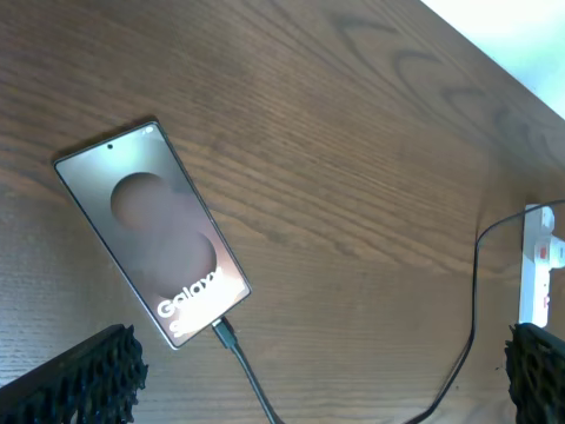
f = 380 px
**If the phone were pushed directly away from the white adapter, would it move to the left or right in the image?**
left

**Pick the item nearer the photo's right edge: the phone or the white adapter?**
the white adapter

**Were the photo printed and hung upside down on a wall, which of the phone or the white adapter would be seen nearer the ceiling?**
the white adapter

**Suppose the image is a map with north at the bottom. Is the phone north of the white adapter?**
no

